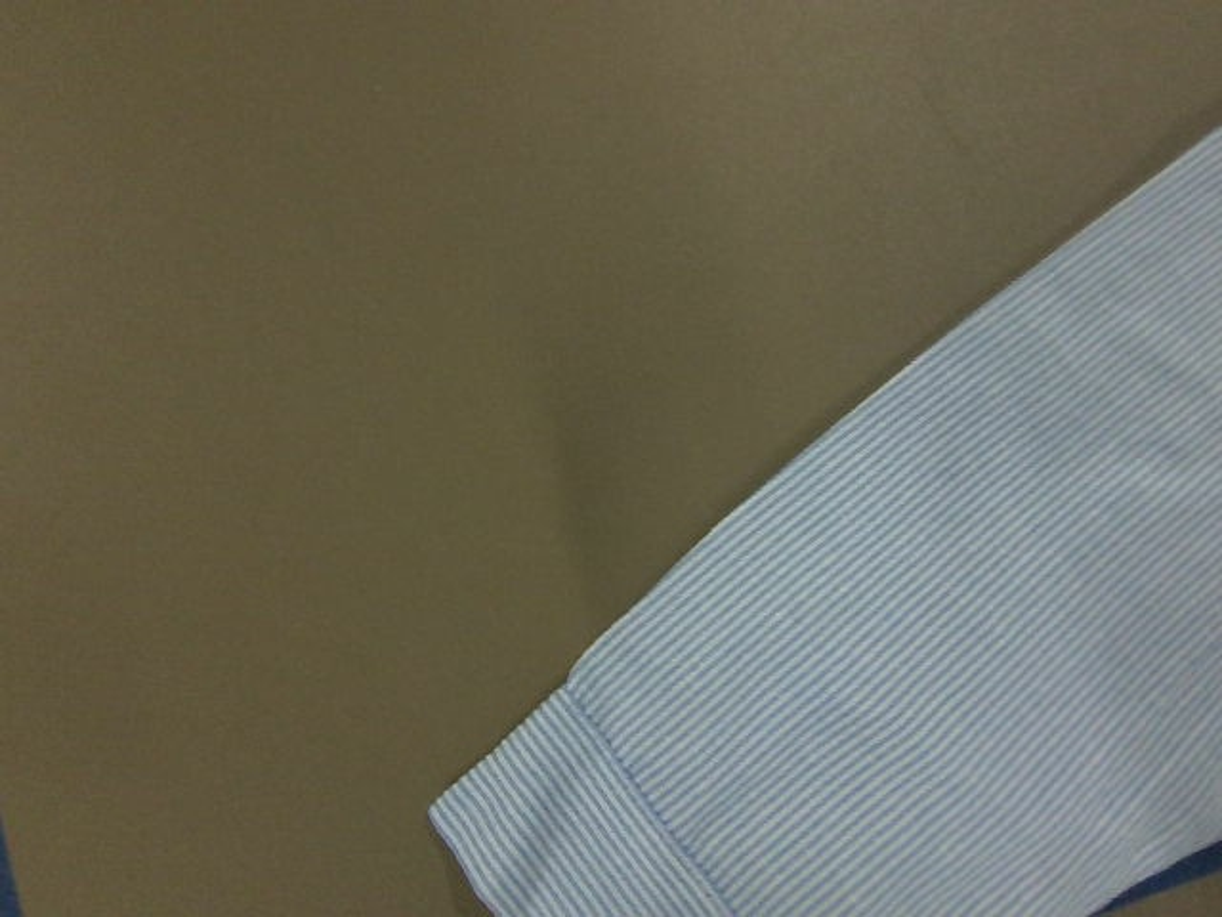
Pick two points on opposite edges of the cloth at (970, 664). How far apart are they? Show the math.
True span ~ 13.5 cm
Endpoints: (802, 453), (1140, 879)
Apparent span = sqrt((1140 - 802)**2 + (879 - 453)**2) = 544 px
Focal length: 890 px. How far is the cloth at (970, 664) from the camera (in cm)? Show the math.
Distance = focal length * true span / apparent span = 890 * 13.5 / 544 = 22.1 cm
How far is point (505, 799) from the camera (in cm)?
20.9
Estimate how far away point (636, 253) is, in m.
0.232
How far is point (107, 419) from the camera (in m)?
0.213
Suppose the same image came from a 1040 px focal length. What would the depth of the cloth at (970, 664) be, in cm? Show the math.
Distance = focal length * true span / apparent span = 1040 * 13.5 / 544 = 25.8 cm
